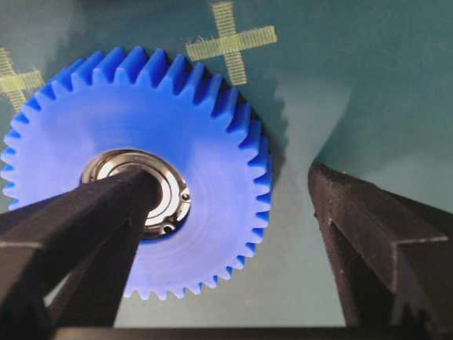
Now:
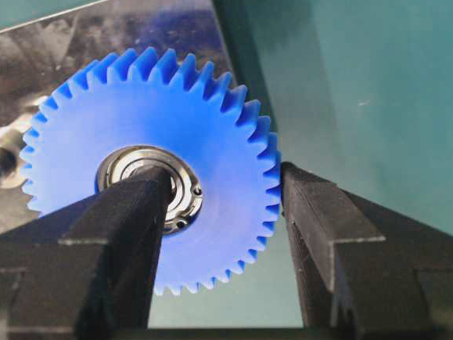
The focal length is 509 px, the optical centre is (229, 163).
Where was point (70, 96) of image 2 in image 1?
moved
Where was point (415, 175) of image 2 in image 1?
out of view
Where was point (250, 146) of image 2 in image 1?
moved
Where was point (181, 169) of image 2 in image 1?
moved
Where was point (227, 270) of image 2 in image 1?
moved
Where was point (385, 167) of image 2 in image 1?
out of view
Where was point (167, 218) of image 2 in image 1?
moved
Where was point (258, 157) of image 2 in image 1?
moved
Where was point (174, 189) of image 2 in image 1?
moved
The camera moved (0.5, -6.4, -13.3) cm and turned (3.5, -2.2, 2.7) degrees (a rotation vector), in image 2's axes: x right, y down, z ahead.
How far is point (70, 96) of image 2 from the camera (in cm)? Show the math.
In image 1: it moved, so can't triangulate
Estimated depth ≈ 14.9 cm
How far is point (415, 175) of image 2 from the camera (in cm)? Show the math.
In image 1: out of view, so can't triangulate
Estimated depth ≈ 26.0 cm
